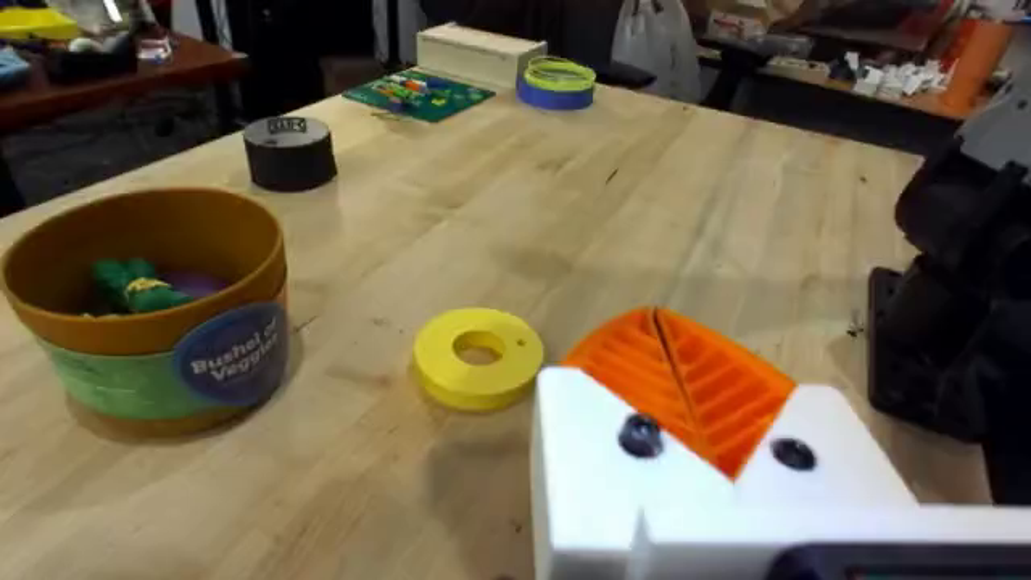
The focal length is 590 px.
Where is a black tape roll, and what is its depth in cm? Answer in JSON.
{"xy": [287, 142], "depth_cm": 57.8}
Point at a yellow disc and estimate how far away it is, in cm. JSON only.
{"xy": [474, 387], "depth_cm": 36.9}
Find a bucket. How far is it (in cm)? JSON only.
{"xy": [169, 369], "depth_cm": 29.6}
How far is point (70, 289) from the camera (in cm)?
34.4
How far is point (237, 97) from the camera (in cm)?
252.2
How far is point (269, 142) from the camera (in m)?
0.577
